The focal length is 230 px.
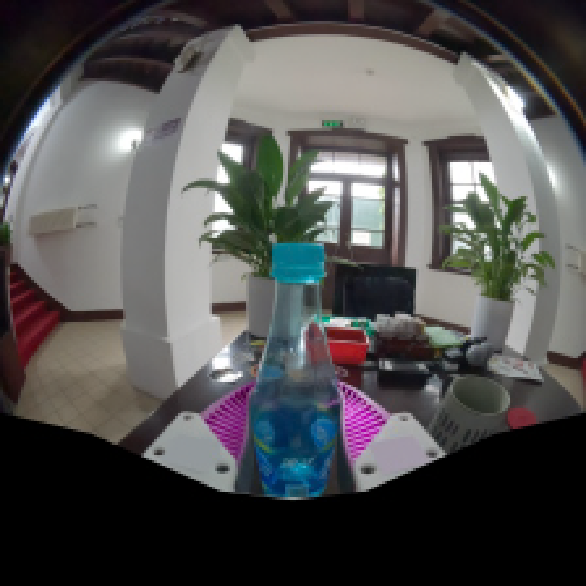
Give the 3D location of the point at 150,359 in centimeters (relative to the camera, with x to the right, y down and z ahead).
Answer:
(-84.8, 40.0, 110.5)

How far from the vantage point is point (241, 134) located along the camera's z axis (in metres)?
3.04

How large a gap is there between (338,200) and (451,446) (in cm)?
374.0

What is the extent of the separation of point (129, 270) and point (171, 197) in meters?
0.50

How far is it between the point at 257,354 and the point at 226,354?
0.07m

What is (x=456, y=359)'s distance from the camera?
0.40 meters

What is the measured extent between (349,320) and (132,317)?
1.26 m

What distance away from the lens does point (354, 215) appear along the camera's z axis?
3458mm

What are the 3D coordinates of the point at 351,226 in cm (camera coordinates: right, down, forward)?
(92.1, -105.1, 349.6)

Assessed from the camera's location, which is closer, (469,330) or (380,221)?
(469,330)

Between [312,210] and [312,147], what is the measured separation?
12.359 ft

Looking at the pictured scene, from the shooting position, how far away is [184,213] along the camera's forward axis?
1.09 metres

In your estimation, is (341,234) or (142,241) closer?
(142,241)

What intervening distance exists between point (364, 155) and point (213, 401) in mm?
4043

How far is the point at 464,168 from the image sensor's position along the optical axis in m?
2.39

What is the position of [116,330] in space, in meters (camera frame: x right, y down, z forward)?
(-2.078, 0.458, 2.021)

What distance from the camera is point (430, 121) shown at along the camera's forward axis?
2.33m

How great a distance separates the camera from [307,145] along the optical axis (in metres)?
3.32

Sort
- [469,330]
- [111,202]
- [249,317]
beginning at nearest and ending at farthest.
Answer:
[249,317] → [111,202] → [469,330]

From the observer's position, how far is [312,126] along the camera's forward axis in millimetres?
2998

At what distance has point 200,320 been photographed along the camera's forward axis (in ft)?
4.47

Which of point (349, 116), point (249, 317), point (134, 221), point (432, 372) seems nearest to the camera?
point (432, 372)

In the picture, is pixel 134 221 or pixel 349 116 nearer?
pixel 134 221
